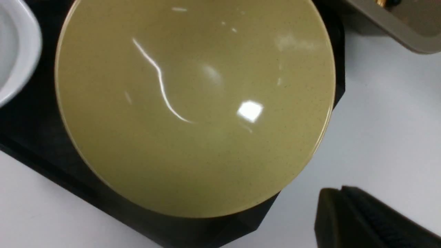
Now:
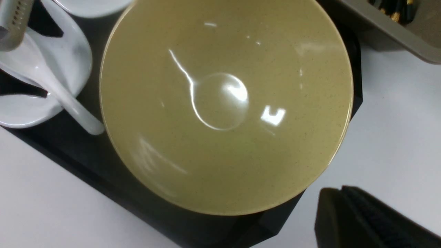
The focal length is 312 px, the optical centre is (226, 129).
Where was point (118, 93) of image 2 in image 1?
[77, 89]
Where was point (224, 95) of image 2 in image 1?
[198, 84]
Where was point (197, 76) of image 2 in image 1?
[166, 64]
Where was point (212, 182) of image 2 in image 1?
[186, 181]
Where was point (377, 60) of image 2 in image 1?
[361, 44]
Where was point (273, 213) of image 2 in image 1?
[252, 209]
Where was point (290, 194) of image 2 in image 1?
[268, 193]
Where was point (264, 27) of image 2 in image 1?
[240, 10]
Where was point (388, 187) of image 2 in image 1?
[368, 177]
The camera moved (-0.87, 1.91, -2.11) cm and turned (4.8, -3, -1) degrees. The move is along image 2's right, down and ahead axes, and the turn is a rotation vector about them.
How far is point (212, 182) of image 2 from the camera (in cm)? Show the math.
In image 1: (186, 181)
Lens distortion: small
Corrected for the turn = (186, 181) rotated by (-4.8, 3, 1) degrees = (201, 207)
Disparity in y = 207 - 182 = 25 px
Pixels from centre = 207 - 129 = 78 px
Depth = (focal length · move down - pixels from centre · move ahead) / disparity = (312 · 1.91 - 78 · (-2.11)) / 25 = (595.92 - (-164.58)) / 25 = 760.5 / 25 = 30.4 cm
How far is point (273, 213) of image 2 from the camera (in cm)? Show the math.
In image 1: (252, 209)
Lens distortion: small
Corrected for the turn = (252, 209) rotated by (-4.8, 3, 1) degrees = (268, 239)
Disparity in y = 239 - 213 = 26 px
Pixels from centre = 239 - 129 = 110 px
Depth = (focal length · move down - pixels from centre · move ahead) / disparity = (312 · 1.91 - 110 · (-2.11)) / 26 = (595.92 - (-232.1)) / 26 = 828.02 / 26 = 31.8 cm
